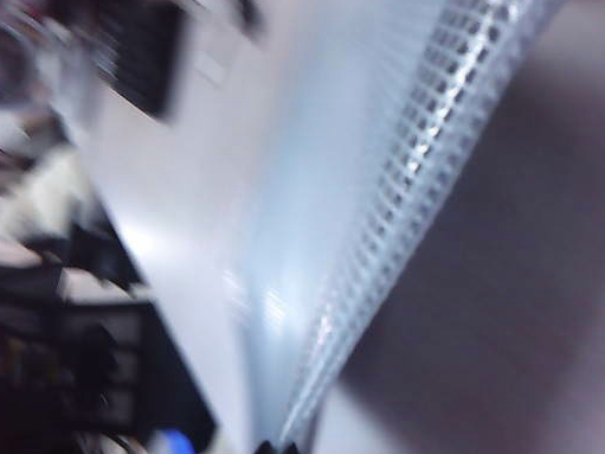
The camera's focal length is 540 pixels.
Estimate the camera's range to the spot at pixel (11,352). Give it in centimeters. Round it. 182 cm
Estimate the camera's range to the spot at pixel (560,422). Give it in centimeters. Round it. 18 cm
Estimate the camera's range to the spot at pixel (245,350). Give it in centimeters. Round it. 41 cm
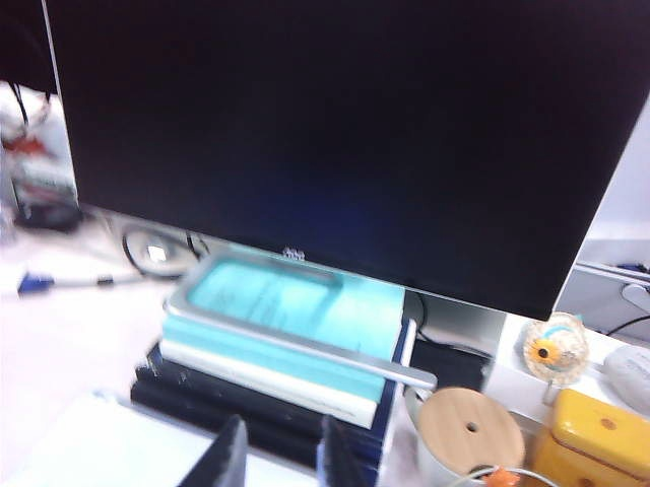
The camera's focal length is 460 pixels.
Estimate the camera's range to the spot at pixel (73,317). Give it in centimeters. Round it. 64 cm
Estimate the camera's range to the spot at pixel (514,21). Give it in centimeters. Round it. 33 cm
Estimate the camera's range to the spot at pixel (488,263). Give it in centimeters. Round it. 44 cm
